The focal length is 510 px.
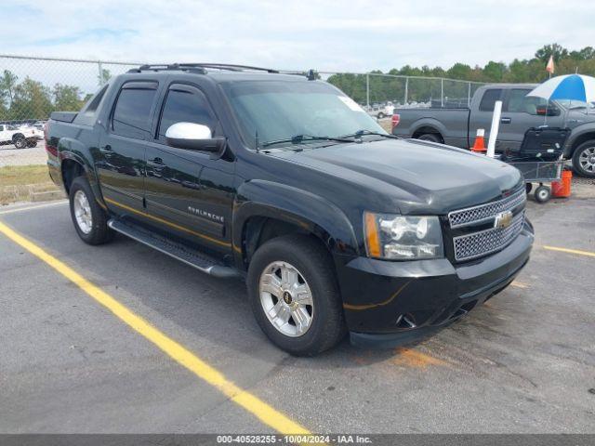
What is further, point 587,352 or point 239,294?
point 239,294

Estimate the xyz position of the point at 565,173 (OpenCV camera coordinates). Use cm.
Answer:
(447, -83, 858)

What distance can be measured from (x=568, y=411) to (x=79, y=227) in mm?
5352

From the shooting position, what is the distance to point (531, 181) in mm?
8102

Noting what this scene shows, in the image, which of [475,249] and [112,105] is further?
[112,105]

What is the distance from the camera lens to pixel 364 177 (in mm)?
3203

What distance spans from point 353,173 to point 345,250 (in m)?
0.55

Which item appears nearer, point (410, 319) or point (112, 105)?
point (410, 319)

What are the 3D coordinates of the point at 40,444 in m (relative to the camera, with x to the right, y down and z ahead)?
(-1.33, 1.15, 2.66)

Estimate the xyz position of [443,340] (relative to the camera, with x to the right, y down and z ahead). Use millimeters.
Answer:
(1049, 842, 3684)

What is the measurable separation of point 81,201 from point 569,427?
17.5 feet

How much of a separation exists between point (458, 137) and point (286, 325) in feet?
29.4

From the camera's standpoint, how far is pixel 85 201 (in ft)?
19.5

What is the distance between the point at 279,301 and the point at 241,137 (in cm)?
123

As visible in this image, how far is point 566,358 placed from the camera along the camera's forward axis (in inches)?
134

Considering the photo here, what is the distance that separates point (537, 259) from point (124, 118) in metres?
4.49

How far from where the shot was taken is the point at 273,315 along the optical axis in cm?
357

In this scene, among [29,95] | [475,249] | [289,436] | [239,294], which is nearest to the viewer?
[289,436]

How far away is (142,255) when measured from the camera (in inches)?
224

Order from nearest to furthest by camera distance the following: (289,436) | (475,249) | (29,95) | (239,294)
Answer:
1. (289,436)
2. (475,249)
3. (239,294)
4. (29,95)

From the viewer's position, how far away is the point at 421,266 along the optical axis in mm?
2957

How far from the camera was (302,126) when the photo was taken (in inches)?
162

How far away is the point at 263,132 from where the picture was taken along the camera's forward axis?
3889mm
